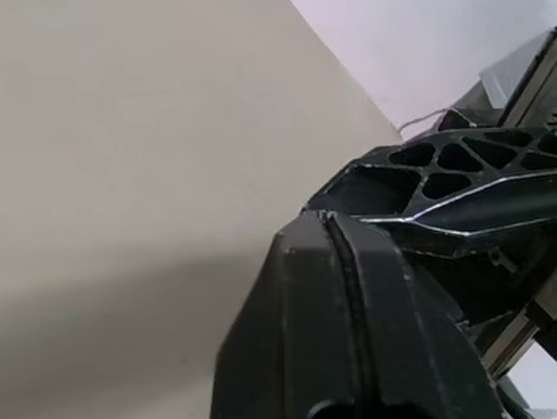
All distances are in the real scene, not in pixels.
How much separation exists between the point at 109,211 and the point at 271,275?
19.4 centimetres

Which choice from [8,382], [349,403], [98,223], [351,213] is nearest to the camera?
[349,403]

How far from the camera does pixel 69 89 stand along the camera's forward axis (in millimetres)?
272

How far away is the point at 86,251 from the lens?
23.3 cm

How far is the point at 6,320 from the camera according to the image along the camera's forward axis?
193 mm

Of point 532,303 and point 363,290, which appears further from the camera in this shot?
point 532,303

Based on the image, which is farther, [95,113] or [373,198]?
[95,113]

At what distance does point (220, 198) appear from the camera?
326 mm

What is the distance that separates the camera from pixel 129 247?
0.252 meters

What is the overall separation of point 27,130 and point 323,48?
1.502ft

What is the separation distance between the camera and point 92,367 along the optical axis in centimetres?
20.7

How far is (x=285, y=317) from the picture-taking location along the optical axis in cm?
6.7

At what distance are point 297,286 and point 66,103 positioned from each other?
0.746ft

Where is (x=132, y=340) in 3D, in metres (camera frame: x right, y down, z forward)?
(-0.056, 0.051, 0.227)

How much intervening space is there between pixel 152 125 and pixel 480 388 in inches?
10.63

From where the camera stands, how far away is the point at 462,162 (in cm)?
12.1

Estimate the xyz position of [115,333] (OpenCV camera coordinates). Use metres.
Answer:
(-0.062, 0.047, 0.222)

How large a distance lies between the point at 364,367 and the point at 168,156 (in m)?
0.259

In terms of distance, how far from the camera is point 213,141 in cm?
35.2

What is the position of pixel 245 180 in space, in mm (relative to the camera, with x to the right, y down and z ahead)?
(-20, -18, 357)

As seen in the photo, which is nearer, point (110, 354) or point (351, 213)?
point (351, 213)

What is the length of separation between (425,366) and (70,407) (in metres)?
0.161

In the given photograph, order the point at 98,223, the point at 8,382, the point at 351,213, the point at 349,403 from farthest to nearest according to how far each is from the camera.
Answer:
the point at 98,223
the point at 8,382
the point at 351,213
the point at 349,403
